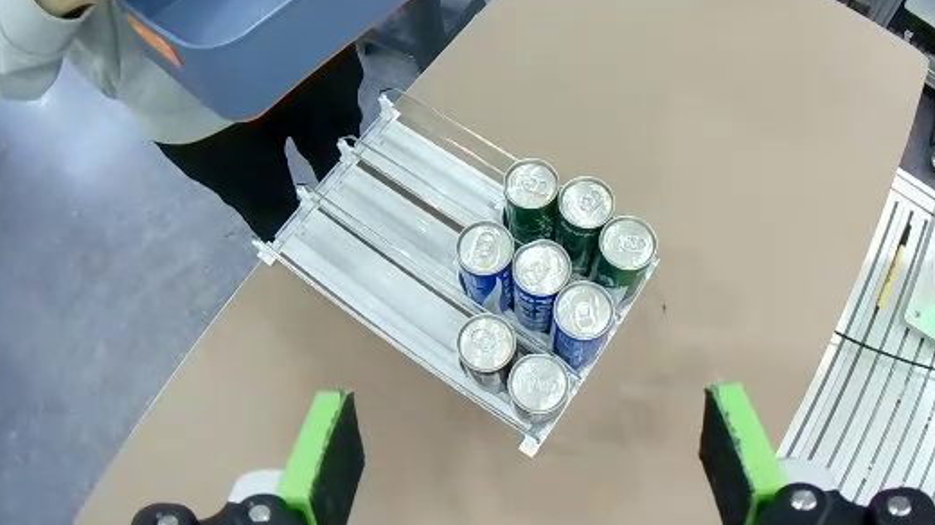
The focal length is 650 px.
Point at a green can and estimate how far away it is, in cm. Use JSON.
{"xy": [533, 180], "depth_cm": 59.4}
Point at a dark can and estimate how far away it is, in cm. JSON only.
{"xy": [585, 198], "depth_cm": 58.5}
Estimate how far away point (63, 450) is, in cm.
135.6
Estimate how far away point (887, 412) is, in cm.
76.4
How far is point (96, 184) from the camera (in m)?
1.722
